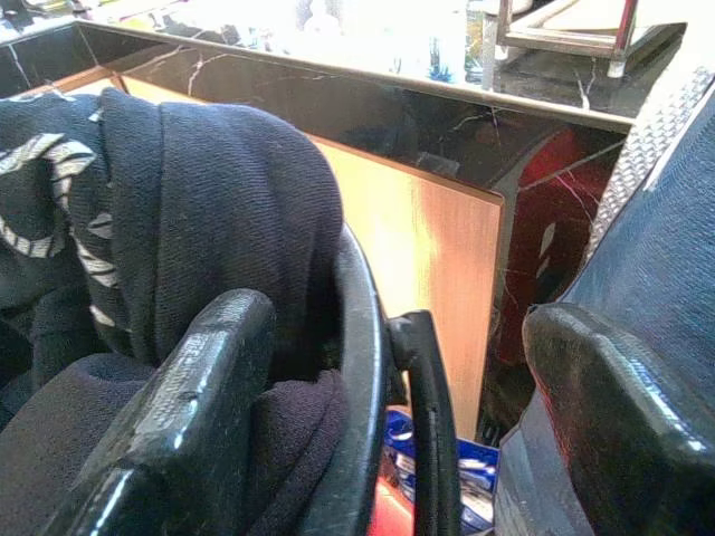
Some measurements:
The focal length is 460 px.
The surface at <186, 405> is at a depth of 6.0 centimeters.
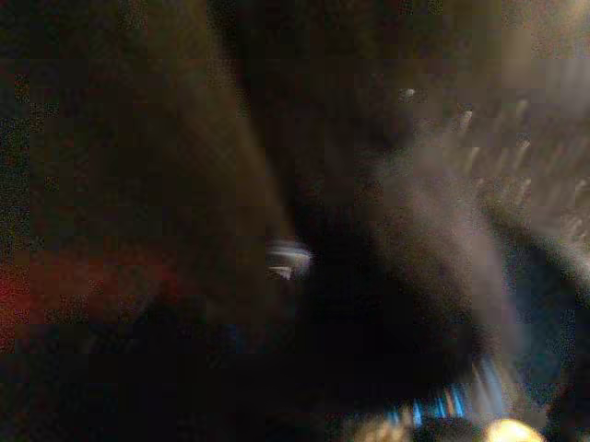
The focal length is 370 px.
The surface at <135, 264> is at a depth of 6.9 centimeters.
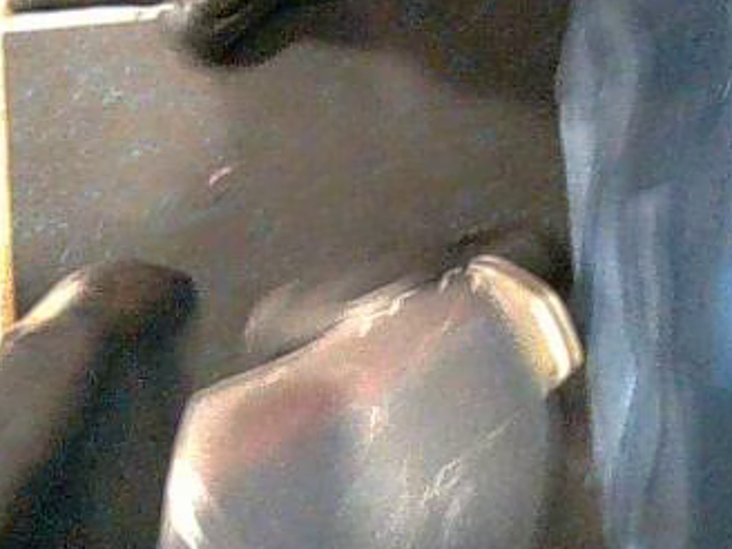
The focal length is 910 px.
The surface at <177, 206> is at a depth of 71.9 centimeters.
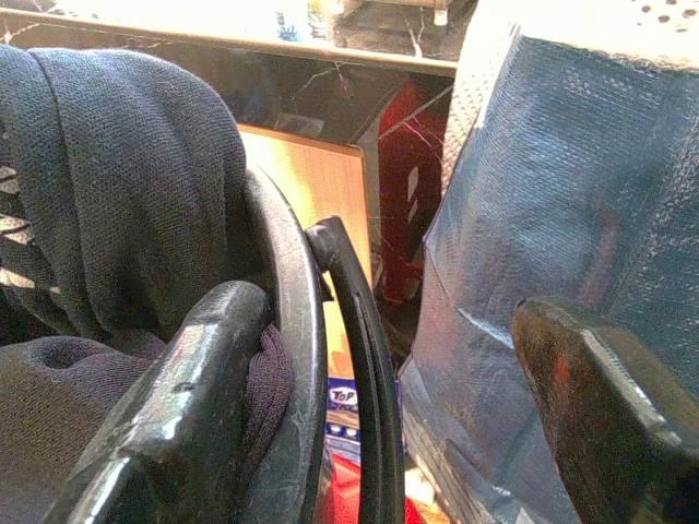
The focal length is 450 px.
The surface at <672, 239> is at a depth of 23.8 centimeters.
